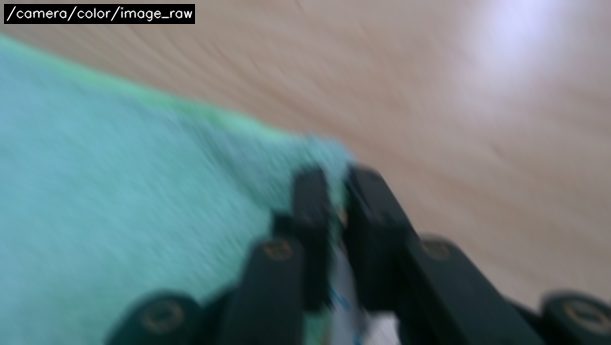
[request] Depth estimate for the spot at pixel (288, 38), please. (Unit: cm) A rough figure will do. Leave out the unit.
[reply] 18
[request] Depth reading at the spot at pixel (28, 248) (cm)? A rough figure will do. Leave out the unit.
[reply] 12
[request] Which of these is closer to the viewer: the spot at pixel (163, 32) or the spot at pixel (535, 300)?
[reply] spot at pixel (535, 300)
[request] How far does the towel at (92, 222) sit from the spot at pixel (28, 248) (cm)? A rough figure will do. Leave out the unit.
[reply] 2
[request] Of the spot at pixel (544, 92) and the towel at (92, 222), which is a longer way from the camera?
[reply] spot at pixel (544, 92)
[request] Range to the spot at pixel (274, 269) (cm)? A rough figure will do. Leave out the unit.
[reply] 6
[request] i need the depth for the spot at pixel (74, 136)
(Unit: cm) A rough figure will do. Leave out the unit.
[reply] 14
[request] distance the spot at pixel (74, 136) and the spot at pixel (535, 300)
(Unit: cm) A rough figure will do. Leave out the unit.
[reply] 19
